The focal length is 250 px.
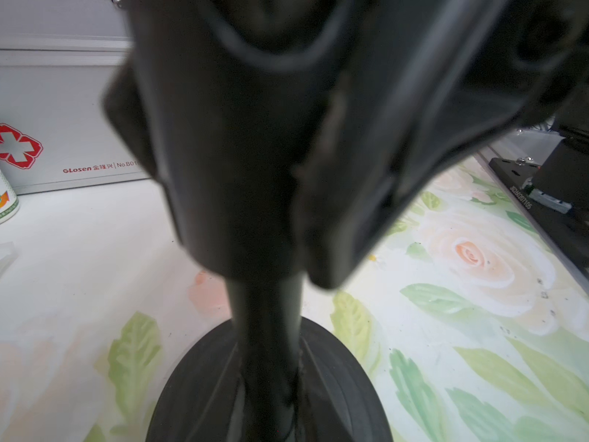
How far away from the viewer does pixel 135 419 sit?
0.121 metres

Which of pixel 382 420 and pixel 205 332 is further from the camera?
pixel 205 332

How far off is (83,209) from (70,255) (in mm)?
60

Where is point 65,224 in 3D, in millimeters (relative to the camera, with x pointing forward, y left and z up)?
(210, 210, -3)

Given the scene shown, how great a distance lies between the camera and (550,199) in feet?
1.008

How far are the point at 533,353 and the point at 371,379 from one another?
0.380 feet

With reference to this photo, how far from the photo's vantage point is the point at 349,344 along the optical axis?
6.52 inches

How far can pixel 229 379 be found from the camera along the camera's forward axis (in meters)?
0.073

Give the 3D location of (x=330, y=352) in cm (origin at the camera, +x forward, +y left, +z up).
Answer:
(15.0, -2.0, -7.2)

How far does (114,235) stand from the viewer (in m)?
0.208

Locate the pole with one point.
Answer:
[267, 325]

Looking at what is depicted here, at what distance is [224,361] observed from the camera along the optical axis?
5.42 inches

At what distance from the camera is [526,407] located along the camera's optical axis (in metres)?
0.155

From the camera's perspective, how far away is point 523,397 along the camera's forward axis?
6.24 inches

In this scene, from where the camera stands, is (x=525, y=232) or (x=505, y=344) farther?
(x=525, y=232)

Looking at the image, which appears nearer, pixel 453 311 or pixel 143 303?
pixel 143 303

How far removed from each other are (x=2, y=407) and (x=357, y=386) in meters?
0.184

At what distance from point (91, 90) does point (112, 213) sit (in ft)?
0.348
